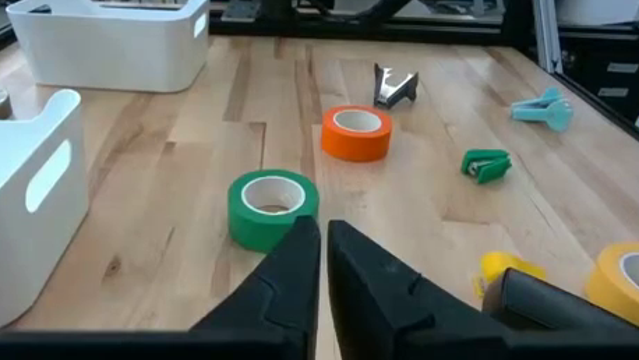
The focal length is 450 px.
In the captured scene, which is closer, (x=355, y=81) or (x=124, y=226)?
(x=124, y=226)

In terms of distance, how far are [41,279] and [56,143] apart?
0.077 meters

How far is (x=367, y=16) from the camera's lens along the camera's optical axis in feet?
2.267

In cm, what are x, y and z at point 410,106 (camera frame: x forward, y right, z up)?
(49.7, 9.8, 8.0)

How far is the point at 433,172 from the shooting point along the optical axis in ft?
1.280

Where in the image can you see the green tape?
(271, 207)

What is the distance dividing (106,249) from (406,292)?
256 mm

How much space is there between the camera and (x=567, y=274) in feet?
0.985

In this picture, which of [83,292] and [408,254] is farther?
[408,254]

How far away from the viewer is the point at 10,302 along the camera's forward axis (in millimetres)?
219

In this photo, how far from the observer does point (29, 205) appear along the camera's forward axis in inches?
9.23

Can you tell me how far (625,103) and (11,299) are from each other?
2.898 ft

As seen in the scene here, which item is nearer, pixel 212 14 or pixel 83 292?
pixel 83 292

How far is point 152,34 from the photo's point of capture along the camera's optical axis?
1.423 ft

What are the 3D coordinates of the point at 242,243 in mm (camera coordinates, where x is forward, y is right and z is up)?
(292, -51, -41)

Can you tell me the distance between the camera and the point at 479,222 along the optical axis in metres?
0.338

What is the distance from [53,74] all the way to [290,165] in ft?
0.980

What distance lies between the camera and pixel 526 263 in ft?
0.921
